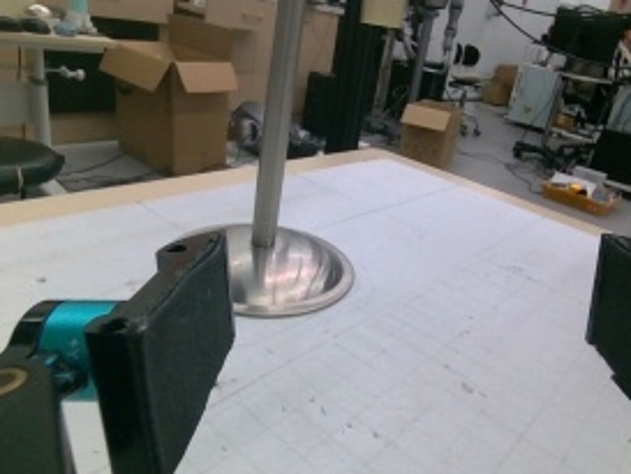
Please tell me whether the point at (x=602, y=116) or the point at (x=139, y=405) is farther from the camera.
the point at (x=602, y=116)
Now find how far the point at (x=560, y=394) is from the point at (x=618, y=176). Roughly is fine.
around 3386 mm
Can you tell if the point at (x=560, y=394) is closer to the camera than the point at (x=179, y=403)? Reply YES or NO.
NO
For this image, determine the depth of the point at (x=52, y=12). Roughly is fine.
around 1627 mm
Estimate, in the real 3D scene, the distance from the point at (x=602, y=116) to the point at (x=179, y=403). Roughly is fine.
around 4032 mm
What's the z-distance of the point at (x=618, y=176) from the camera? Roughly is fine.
around 3105 mm
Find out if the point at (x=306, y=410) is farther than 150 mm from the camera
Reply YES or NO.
YES
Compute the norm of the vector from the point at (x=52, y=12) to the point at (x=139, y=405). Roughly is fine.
around 1890 mm
